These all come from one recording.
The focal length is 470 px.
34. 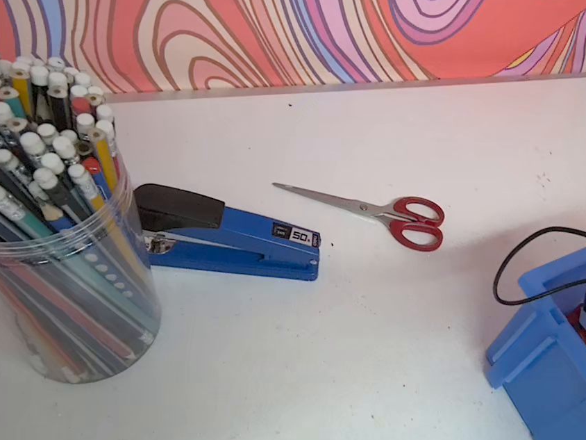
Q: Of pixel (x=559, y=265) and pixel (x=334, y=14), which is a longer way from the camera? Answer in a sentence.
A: Pixel (x=334, y=14) sits farther back.
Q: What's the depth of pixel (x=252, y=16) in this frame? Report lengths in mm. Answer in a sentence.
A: I'd say 545 millimetres.
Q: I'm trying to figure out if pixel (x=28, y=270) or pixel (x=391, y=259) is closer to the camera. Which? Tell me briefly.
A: Going with pixel (x=28, y=270).
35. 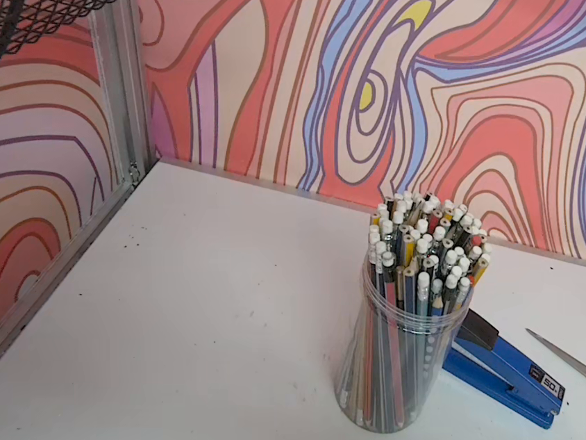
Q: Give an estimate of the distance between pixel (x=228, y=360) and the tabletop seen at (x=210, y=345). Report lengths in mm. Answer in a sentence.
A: It comes to 22 millimetres.
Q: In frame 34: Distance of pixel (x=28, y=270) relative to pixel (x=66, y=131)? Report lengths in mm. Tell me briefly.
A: roughly 70 millimetres
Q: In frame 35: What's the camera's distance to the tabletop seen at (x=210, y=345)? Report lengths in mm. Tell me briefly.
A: Depth: 453 millimetres.
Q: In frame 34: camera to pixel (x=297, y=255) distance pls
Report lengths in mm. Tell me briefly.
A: Roughly 406 millimetres.
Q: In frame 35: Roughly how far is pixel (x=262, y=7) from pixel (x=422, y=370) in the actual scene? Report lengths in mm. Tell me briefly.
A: Around 392 millimetres.
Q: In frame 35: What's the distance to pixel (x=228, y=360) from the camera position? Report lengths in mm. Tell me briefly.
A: Roughly 442 millimetres.
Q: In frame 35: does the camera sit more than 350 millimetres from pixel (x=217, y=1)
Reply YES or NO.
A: YES
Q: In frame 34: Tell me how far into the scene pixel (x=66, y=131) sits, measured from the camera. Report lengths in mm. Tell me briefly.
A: 247 millimetres from the camera.
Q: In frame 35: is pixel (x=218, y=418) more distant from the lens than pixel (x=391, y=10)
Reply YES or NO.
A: NO
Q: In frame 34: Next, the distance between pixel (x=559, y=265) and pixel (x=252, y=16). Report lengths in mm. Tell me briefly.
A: roughly 407 millimetres
